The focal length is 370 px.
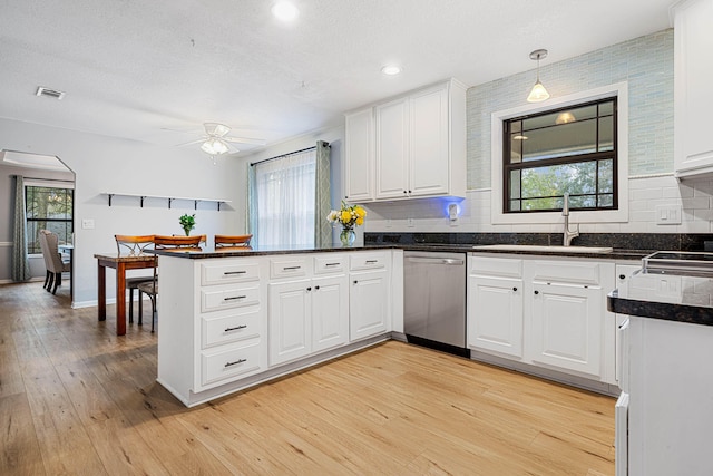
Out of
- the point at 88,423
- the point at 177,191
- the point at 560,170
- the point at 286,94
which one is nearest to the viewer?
the point at 88,423

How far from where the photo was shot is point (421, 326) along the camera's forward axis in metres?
3.28

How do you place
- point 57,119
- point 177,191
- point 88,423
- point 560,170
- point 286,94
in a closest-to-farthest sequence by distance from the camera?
point 88,423, point 560,170, point 286,94, point 57,119, point 177,191

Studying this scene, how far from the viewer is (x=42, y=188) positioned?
7777mm

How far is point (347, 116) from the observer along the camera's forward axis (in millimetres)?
4246

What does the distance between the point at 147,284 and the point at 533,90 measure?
13.1ft

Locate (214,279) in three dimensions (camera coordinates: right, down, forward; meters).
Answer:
(-0.85, 0.25, 2.21)

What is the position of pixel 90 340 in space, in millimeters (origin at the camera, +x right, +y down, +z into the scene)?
(-2494, 962, 3469)

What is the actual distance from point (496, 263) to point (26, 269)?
9.04 meters

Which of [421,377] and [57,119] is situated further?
[57,119]

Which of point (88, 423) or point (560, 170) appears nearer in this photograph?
point (88, 423)

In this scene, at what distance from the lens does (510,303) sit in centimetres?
270

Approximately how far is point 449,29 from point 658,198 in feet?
6.21

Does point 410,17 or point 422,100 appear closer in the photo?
point 410,17

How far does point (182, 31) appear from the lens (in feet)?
8.55

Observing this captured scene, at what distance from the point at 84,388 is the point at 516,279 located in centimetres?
302

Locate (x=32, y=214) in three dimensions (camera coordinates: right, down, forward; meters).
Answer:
(-6.73, -0.49, 7.68)

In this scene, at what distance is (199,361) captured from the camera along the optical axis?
85.6 inches

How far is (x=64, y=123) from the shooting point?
4.72 metres

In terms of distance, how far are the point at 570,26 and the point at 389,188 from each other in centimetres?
197

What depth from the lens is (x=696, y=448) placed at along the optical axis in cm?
67

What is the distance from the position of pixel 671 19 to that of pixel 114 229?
6.52m

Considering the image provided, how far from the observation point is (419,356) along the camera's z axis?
306 cm
